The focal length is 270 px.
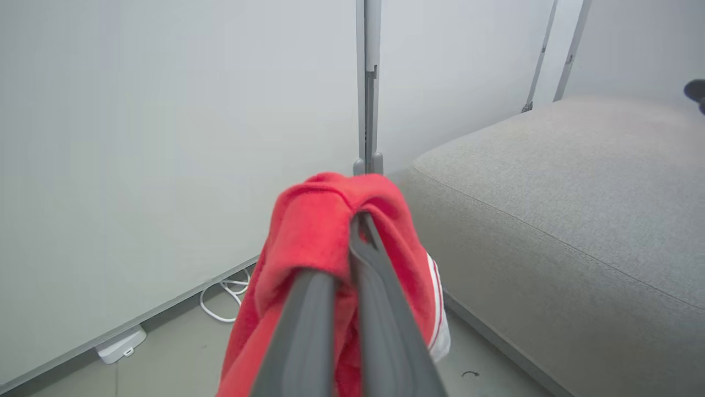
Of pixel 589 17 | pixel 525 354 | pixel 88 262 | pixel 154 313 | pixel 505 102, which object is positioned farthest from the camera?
pixel 505 102

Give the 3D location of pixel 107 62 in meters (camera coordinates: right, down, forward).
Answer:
(-0.386, -0.203, 0.402)

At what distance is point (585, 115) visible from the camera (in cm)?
69.7

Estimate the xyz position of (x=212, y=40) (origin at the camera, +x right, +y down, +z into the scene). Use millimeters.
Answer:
(-255, -274, 479)

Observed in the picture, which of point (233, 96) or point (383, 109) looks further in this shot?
point (383, 109)

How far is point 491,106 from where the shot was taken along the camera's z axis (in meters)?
1.177

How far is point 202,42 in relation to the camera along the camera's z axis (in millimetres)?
471

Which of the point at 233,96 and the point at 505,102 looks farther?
the point at 505,102

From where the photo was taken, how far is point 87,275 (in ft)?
1.630

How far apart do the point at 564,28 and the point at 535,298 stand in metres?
1.194

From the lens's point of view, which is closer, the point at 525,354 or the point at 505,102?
the point at 525,354

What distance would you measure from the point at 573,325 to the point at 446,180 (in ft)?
0.954

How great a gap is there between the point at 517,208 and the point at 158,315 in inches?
33.92

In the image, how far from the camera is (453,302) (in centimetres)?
55.9

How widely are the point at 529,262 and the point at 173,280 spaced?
71.9 centimetres

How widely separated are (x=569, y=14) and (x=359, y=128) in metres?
1.004

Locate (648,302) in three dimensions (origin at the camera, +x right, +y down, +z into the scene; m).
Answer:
(0.348, 0.132, 0.295)

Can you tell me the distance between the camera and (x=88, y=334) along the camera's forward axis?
1.759 feet

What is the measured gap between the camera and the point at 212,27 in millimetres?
472

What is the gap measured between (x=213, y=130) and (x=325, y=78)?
0.286 metres

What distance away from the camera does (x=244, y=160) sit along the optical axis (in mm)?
609

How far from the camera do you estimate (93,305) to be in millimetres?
521

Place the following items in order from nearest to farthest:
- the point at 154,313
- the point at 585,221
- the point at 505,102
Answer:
the point at 585,221 < the point at 154,313 < the point at 505,102
